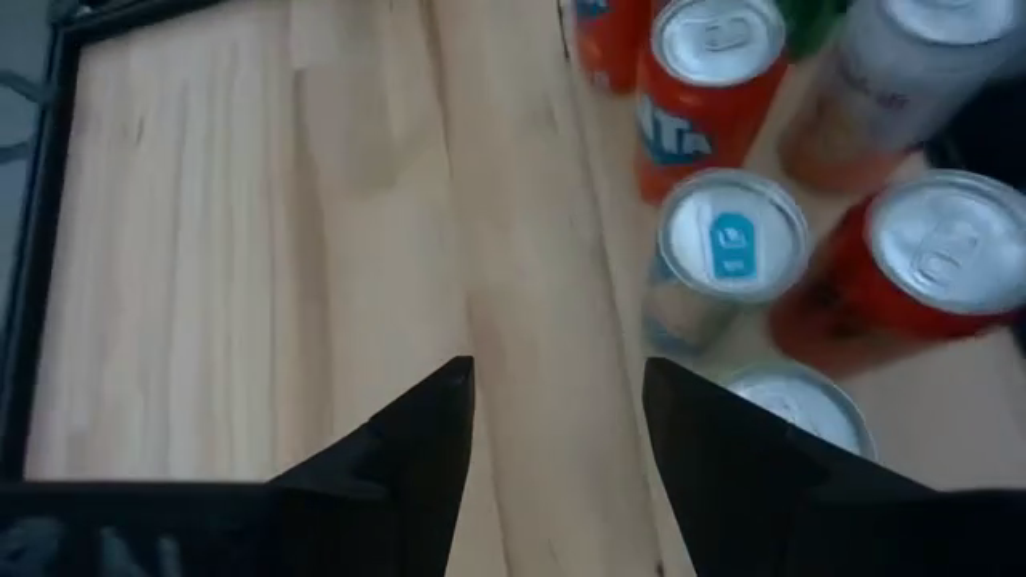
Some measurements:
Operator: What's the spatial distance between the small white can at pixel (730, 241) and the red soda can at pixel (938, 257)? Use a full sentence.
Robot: The small white can at pixel (730, 241) and the red soda can at pixel (938, 257) sit about 75 mm from each other.
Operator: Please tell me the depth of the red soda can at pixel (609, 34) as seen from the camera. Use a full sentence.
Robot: Seen from the camera, the red soda can at pixel (609, 34) lies at a depth of 308 mm.
